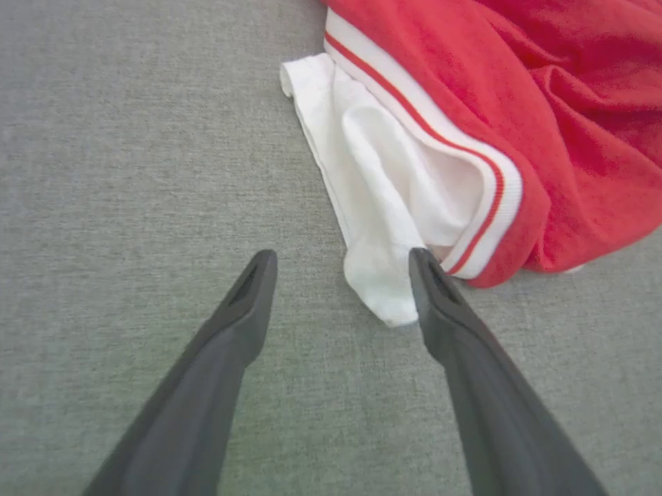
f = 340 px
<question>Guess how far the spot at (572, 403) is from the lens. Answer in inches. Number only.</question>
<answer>5.2</answer>
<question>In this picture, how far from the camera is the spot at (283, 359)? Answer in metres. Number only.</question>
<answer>0.119</answer>
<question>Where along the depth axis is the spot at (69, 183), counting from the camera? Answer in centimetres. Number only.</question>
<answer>12.6</answer>
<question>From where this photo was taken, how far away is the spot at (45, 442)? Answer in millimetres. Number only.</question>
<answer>100</answer>
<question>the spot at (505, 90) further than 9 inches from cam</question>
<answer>No.</answer>
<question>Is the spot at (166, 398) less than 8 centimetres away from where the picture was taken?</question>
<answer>Yes.</answer>
